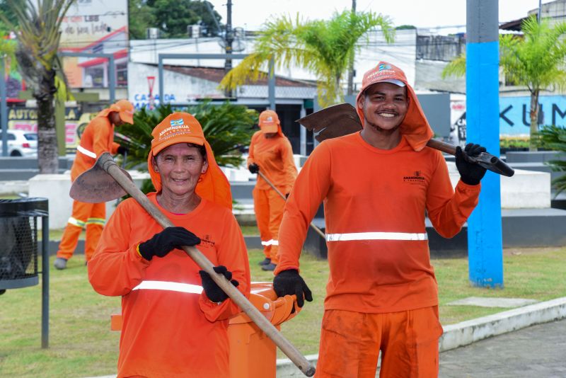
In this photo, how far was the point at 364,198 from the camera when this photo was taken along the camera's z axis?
4.05m

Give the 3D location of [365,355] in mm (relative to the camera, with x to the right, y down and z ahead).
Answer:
(352, 711, 3955)

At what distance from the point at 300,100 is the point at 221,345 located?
39317 mm

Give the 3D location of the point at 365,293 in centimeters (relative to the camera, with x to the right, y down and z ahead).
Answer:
(36, 45, 401)

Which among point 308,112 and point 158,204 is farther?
point 308,112

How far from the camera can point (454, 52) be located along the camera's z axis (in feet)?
173

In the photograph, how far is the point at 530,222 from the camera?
527 inches

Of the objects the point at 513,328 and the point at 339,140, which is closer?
the point at 339,140

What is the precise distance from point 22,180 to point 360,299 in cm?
2223

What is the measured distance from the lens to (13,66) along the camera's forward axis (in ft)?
101

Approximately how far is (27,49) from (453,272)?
370 inches

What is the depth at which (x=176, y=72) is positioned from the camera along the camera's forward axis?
45000 millimetres

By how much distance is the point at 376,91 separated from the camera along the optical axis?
13.7 ft

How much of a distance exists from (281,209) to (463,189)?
7.28m

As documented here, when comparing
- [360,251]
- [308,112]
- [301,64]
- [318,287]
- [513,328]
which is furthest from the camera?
[308,112]

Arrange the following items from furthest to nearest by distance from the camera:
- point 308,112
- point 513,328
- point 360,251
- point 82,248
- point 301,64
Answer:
point 308,112 → point 301,64 → point 82,248 → point 513,328 → point 360,251

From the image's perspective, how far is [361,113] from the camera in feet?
14.2

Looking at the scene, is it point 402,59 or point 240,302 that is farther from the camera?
point 402,59

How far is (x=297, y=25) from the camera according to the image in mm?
22141

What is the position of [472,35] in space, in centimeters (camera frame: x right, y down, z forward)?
(196, -158, 956)

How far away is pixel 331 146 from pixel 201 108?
34.8 feet

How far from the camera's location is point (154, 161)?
3.79 m

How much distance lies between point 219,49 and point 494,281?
140ft
